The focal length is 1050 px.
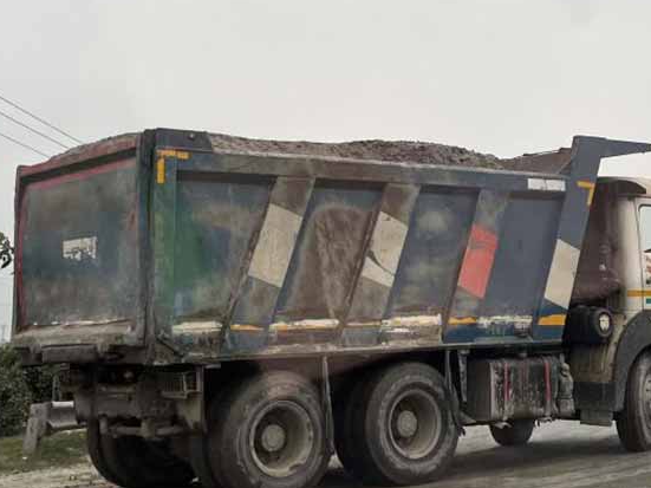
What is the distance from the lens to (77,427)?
8.93 meters

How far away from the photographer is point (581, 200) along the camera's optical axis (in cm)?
1066

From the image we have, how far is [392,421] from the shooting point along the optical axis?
368 inches

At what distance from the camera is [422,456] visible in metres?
9.44

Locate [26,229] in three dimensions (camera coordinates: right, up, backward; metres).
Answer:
(-2.64, 0.13, -9.35)

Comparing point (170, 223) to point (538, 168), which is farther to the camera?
point (538, 168)

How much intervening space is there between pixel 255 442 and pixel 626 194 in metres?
5.29

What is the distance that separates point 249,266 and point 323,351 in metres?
0.98

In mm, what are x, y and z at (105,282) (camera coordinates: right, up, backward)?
(-1741, -308, -8386)

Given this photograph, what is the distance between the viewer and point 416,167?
9.25 meters

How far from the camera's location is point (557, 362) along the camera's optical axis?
35.0 ft

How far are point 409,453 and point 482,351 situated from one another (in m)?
1.34

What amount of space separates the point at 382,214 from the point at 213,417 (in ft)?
7.34

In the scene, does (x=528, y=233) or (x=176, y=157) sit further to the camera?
(x=528, y=233)

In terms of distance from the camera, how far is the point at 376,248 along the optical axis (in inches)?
356

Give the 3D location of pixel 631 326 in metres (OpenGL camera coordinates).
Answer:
(3.22, -0.87, -11.03)

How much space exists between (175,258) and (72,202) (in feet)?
4.45

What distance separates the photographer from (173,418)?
836cm

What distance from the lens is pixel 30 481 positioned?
34.2ft

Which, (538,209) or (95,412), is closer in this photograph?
(95,412)

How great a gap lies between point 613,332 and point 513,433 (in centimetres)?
212
